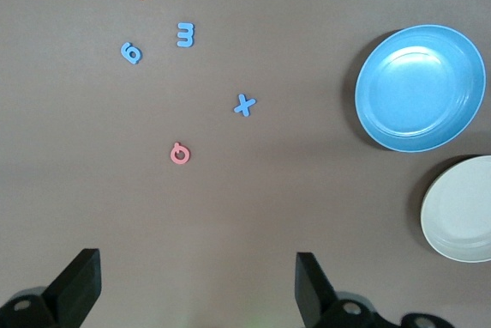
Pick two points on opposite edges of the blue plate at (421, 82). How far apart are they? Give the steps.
Real size ~ 19.6 cm
Edges: (420, 26), (420, 150)
Size in the image = 150 - 26 = 124 px
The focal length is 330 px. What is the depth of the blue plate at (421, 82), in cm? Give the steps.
Depth = focal length * real size / size in the image = 330 * 19.6 / 124 = 52.2 cm
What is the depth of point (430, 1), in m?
0.506
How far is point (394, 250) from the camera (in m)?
0.613
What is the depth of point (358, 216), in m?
0.600
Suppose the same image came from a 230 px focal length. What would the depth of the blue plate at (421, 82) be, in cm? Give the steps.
Depth = focal length * real size / size in the image = 230 * 19.6 / 124 = 36.4 cm
